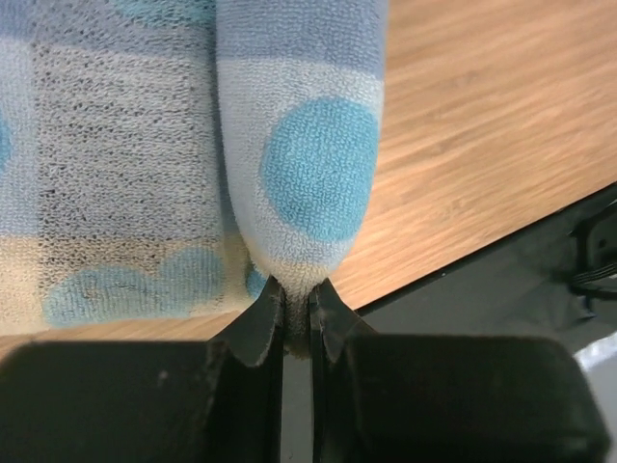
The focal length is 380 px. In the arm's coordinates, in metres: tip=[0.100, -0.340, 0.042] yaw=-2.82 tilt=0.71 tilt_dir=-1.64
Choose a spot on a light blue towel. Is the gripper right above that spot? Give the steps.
Light blue towel: pixel (189, 140)
Spot straight below the gripper: (284, 261)
Gap right in the image ≈ -0.038 m
Gap up in the image ≈ 0.054 m
Image right, in the arm's axes = (cos(yaw), sin(yaw)) = (cos(-2.82), sin(-2.82)) = (-0.949, -0.316)
Image up, in the arm's axes = (-sin(yaw), cos(yaw)) = (0.316, -0.949)
Move = gap right × image right + gap up × image up = -0.038 × (-0.949, -0.316) + 0.054 × (0.316, -0.949) = (0.053, -0.039) m
New position = tip + move = (0.100, -0.340) + (0.053, -0.039) = (0.153, -0.379) m
Distance to move = √(0.053² + (-0.039)²) = 0.066 m
Lined up (within 0.02 m)? 0.066 ≥ 0.02, so no
